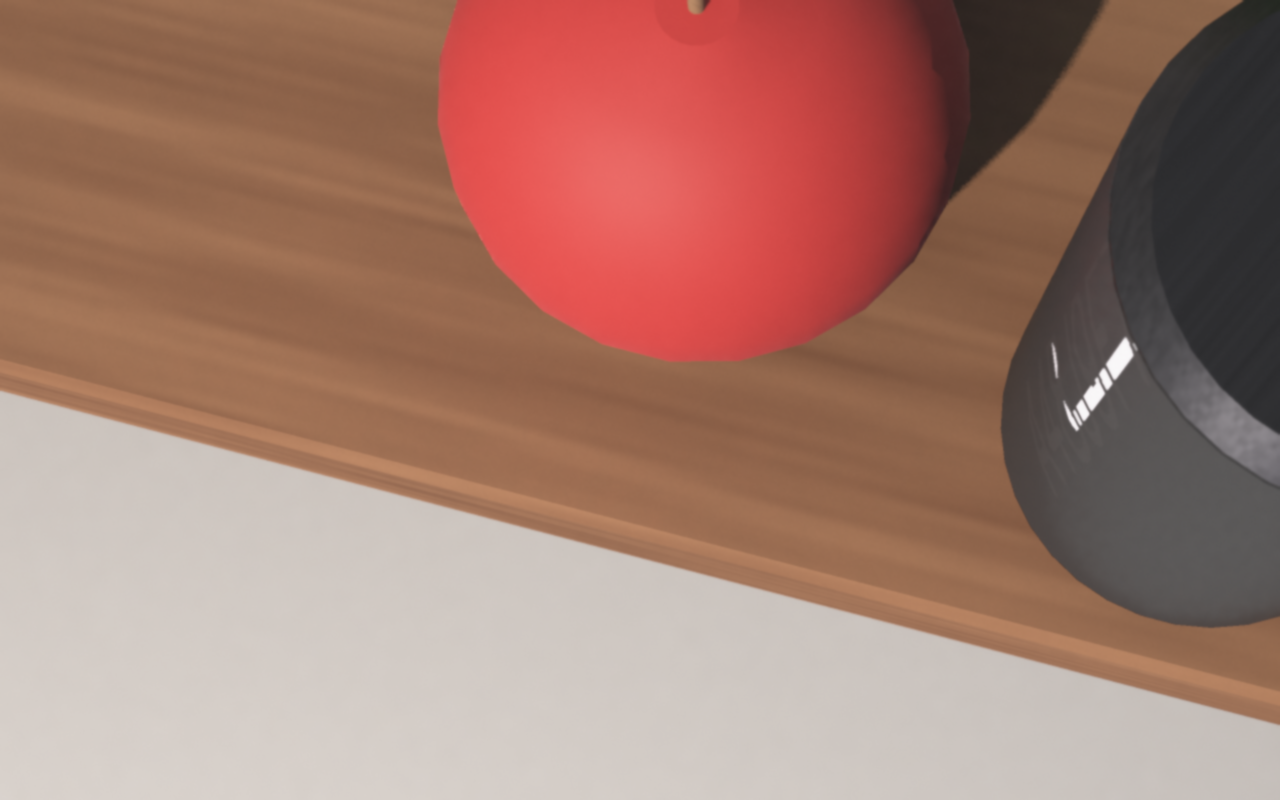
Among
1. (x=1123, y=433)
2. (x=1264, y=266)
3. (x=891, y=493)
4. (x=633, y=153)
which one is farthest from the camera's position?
(x=891, y=493)

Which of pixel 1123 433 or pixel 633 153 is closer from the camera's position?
pixel 1123 433

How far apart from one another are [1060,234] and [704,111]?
9.5cm

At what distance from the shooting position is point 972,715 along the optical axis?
1146mm

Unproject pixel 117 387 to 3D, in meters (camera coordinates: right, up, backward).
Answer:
(-0.090, 0.002, -0.376)

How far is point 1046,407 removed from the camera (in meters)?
0.311

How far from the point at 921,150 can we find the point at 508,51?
0.061 meters

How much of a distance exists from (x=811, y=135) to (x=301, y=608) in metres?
0.908

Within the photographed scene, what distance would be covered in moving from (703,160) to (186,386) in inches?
4.59

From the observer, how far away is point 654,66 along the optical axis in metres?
0.303

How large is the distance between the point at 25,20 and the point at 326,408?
91 mm

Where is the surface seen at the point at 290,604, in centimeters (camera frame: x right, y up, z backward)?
(-18.9, -11.0, -117.7)

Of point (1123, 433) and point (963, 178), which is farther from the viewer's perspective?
point (963, 178)

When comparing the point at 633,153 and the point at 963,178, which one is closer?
the point at 633,153

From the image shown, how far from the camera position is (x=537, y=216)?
0.315 meters

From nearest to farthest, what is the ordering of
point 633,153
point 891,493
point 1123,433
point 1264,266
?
point 1264,266, point 1123,433, point 633,153, point 891,493

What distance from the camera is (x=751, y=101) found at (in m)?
0.302

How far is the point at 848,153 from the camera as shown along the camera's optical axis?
1.009 feet

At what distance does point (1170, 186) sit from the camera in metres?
0.247

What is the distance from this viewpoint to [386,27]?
387mm

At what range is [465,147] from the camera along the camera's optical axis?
1.060 ft

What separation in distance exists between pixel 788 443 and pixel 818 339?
0.019 metres

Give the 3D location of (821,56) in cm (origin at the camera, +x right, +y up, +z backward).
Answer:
(2.5, 4.8, -30.4)
